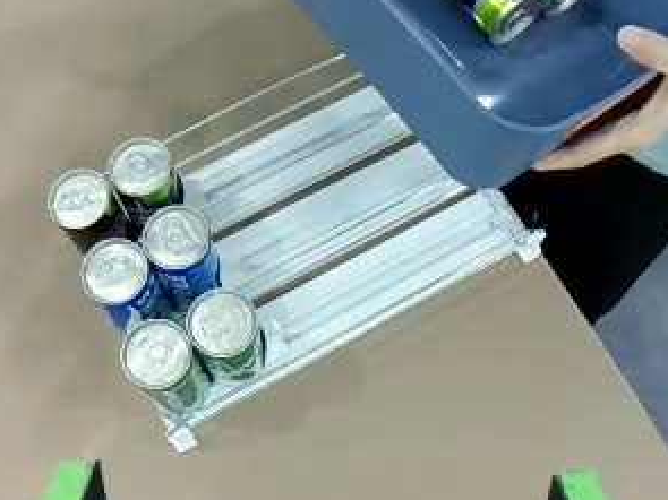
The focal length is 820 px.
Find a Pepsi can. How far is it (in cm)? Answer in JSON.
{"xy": [180, 234], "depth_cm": 60.7}
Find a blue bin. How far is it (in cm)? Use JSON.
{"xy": [546, 82], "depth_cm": 53.4}
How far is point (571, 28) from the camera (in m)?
0.547
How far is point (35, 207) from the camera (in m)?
0.770
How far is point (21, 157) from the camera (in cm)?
78.7
